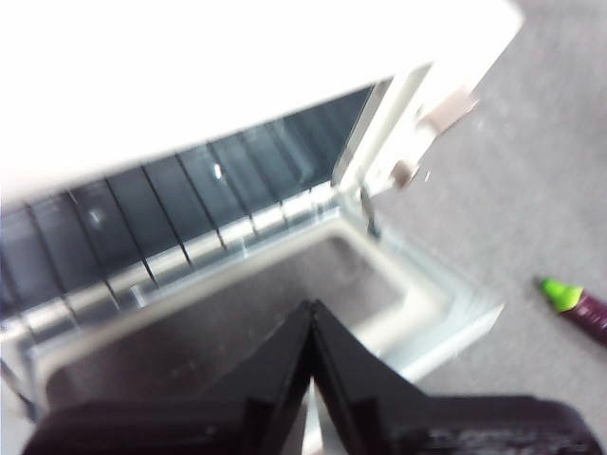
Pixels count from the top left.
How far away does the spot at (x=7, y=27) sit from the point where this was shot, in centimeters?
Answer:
17.5 cm.
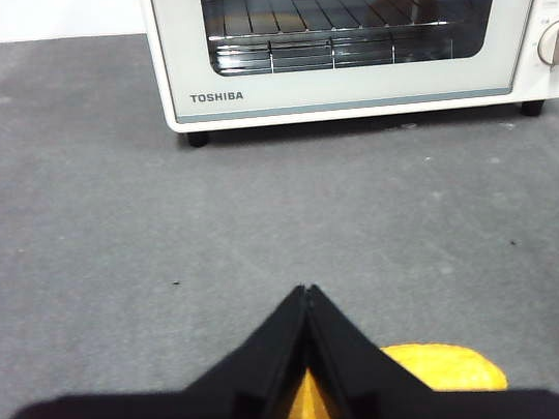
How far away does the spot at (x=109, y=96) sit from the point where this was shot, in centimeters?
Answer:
52.8 cm.
